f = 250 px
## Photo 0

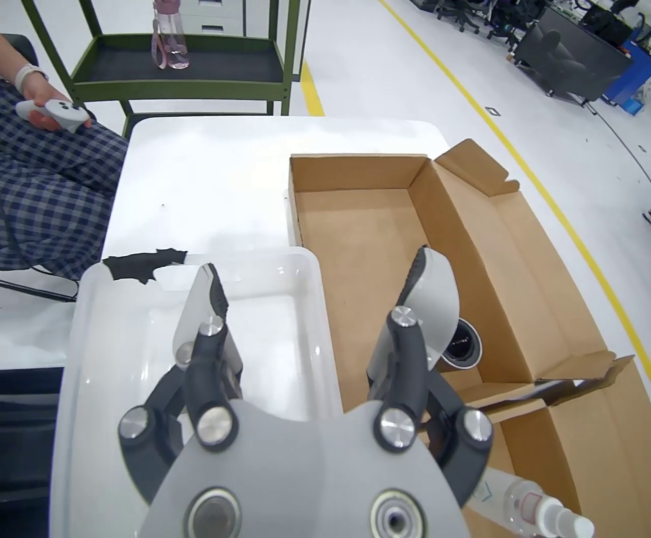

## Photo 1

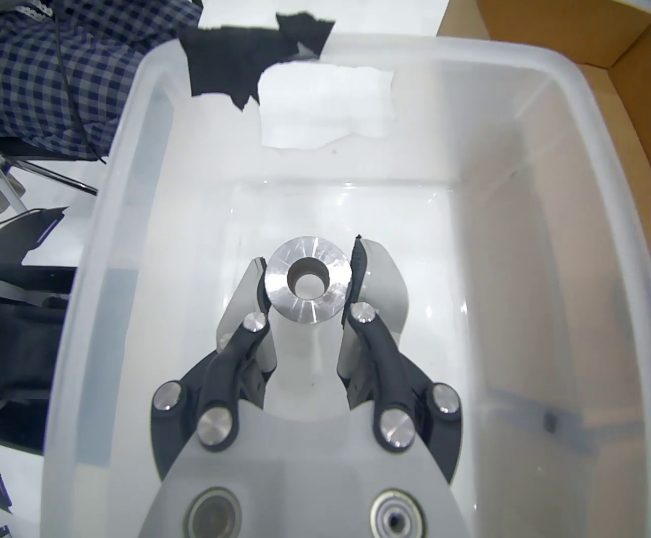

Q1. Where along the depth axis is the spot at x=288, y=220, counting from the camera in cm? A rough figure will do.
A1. about 19 centimeters

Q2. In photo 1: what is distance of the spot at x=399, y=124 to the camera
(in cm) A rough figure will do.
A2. about 14 centimeters

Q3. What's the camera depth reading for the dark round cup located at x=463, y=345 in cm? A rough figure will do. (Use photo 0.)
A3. about 24 centimeters

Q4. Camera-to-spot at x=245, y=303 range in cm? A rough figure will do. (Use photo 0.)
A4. about 30 centimeters

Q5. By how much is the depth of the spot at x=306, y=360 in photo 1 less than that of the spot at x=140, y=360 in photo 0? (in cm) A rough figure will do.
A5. 9 centimeters

